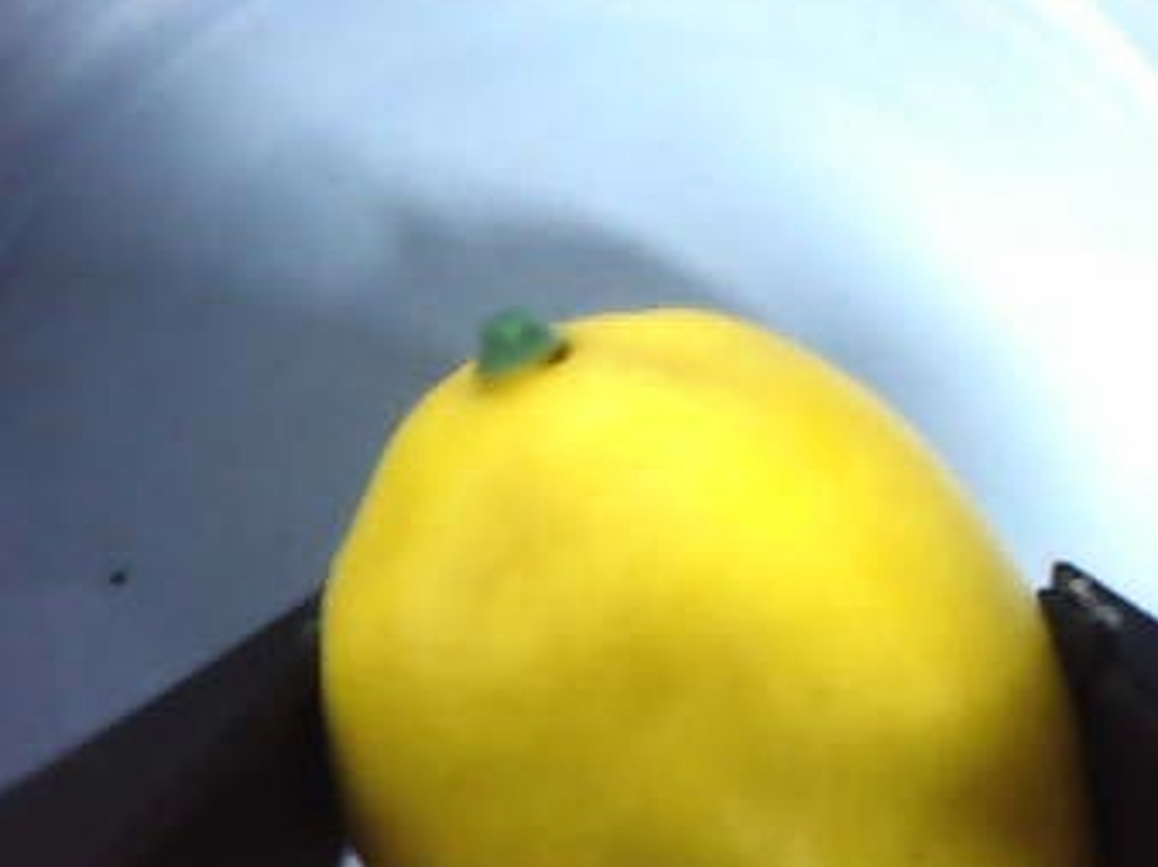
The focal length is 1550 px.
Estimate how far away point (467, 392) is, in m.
0.121
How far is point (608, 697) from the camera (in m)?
0.103
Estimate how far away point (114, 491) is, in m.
0.171
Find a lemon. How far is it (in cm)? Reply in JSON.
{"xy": [700, 717], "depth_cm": 10.3}
